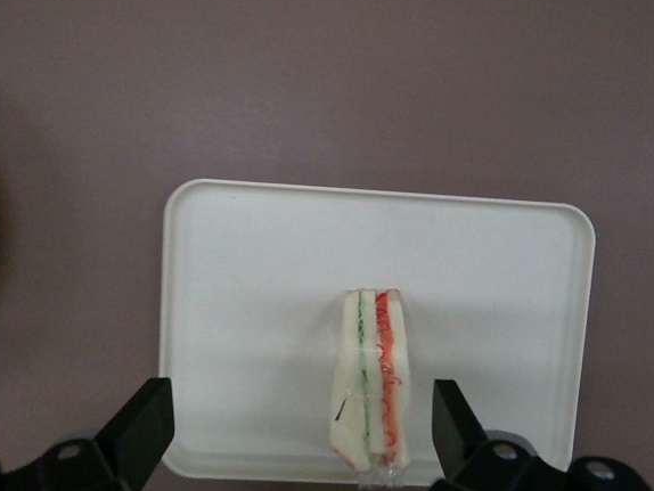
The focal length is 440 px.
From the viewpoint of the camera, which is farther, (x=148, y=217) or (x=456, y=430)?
(x=148, y=217)

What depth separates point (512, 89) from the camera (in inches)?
15.06

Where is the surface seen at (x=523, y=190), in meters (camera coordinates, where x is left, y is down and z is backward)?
(-0.176, -0.049, -0.389)

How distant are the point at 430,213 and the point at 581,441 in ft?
0.854

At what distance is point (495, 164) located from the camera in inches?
15.24

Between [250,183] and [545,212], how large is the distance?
26.3 centimetres

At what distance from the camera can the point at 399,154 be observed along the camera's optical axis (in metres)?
0.386

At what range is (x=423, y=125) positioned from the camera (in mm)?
384

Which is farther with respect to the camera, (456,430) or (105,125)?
(105,125)

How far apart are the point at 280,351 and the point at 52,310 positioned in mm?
204

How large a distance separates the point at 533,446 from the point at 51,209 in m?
0.485

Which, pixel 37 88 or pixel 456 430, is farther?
pixel 37 88

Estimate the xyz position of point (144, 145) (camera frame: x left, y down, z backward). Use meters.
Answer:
(0.158, -0.087, -0.385)

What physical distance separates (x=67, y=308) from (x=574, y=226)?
0.458 m

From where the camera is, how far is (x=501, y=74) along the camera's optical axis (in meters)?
0.381

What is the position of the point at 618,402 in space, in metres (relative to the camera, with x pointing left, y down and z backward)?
(-0.273, 0.148, -0.405)

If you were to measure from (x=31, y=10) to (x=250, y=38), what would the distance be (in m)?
0.183

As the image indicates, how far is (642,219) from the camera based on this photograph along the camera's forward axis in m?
0.392

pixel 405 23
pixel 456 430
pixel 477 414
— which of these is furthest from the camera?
pixel 477 414

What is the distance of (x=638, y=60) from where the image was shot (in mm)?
381

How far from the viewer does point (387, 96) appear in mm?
383

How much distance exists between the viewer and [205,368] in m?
0.397

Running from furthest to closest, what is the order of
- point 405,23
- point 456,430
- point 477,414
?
point 477,414 → point 405,23 → point 456,430
